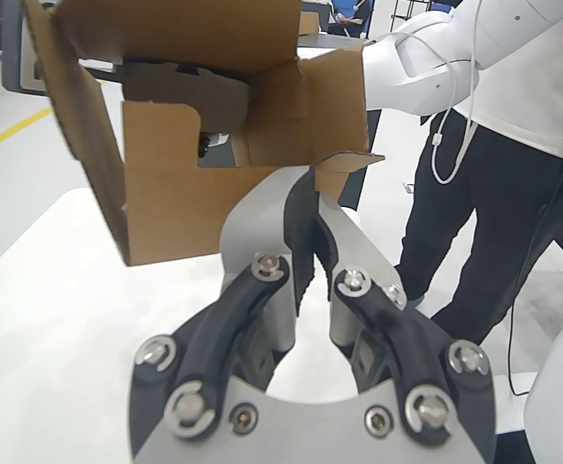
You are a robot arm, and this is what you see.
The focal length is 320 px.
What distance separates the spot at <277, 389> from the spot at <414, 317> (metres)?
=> approximately 0.36m
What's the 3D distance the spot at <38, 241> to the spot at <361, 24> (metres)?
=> approximately 4.71m
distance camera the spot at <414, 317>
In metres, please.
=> approximately 0.08m
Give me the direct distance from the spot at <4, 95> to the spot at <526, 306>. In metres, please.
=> approximately 4.04m
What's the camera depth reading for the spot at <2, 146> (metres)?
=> approximately 2.06m
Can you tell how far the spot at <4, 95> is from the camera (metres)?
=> approximately 2.70m
